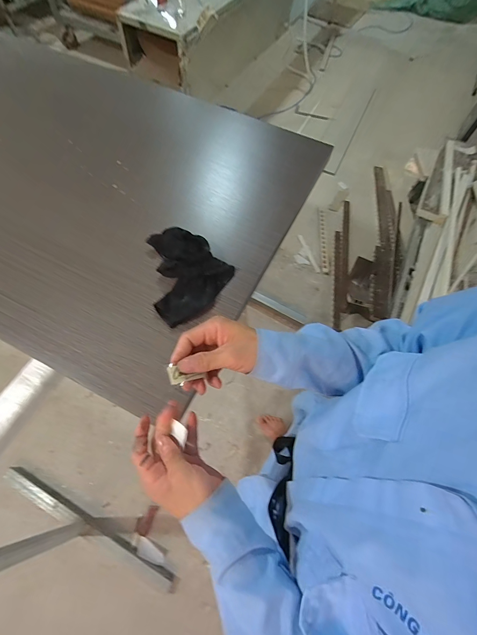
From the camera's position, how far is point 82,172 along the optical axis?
2.373 ft

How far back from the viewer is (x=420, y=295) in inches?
59.85

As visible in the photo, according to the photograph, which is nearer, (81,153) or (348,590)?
(348,590)

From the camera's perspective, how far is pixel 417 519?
0.219m

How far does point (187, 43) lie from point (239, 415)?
178.9cm

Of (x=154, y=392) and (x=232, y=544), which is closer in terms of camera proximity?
(x=232, y=544)

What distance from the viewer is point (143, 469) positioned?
356 mm

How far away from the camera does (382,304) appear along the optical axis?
1.711m

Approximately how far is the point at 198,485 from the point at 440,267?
164.0 cm

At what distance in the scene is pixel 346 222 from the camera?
201.4 cm

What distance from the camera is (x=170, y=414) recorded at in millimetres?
388

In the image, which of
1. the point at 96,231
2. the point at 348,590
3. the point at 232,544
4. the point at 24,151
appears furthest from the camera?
the point at 24,151

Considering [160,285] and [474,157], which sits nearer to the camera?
[160,285]

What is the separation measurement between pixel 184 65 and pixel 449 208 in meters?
1.596

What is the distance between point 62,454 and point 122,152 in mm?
1236

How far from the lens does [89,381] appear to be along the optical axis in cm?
48.6

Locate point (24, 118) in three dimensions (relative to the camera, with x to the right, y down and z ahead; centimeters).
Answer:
(-54.2, -50.4, 76.4)

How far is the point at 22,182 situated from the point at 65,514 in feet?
3.884

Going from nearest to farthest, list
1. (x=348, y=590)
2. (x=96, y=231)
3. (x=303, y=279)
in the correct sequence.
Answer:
(x=348, y=590)
(x=96, y=231)
(x=303, y=279)

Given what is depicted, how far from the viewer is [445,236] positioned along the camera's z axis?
63.08 inches

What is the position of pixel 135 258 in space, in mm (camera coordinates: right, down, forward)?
(-208, -118, 606)

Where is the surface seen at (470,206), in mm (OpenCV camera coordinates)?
(1303, -622, 1691)

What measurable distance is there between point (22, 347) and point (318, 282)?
158.0cm
